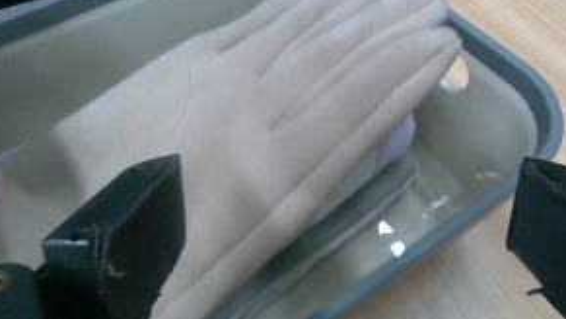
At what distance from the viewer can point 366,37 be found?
0.479 feet

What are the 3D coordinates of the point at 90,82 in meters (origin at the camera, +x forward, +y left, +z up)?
(0.234, 0.104, 0.042)

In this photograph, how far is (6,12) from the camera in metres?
0.20

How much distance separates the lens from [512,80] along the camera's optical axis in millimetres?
170

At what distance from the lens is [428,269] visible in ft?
0.70

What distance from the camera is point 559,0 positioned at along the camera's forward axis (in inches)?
12.53

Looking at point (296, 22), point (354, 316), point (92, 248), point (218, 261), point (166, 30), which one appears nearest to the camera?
point (92, 248)

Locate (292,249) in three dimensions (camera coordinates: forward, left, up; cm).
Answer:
(20.6, -0.5, -4.4)

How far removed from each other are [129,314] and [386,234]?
16.9cm

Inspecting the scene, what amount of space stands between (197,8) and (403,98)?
15.1cm

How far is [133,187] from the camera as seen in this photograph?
0.08m

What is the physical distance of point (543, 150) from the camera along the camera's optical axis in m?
0.15

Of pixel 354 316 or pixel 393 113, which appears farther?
pixel 354 316

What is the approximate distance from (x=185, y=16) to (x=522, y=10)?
251 mm

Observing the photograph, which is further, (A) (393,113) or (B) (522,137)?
(B) (522,137)

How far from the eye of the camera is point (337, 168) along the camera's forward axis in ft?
0.44

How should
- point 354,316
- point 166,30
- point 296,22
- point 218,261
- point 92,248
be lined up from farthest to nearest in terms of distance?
1. point 166,30
2. point 354,316
3. point 296,22
4. point 218,261
5. point 92,248

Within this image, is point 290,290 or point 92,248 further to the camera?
point 290,290

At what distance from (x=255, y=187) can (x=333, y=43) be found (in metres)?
0.06

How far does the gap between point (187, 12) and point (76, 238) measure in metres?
0.20

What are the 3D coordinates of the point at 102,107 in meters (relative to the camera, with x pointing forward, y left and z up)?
(0.147, 0.061, 0.018)

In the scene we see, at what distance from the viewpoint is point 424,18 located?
149 mm

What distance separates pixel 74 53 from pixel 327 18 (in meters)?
0.14
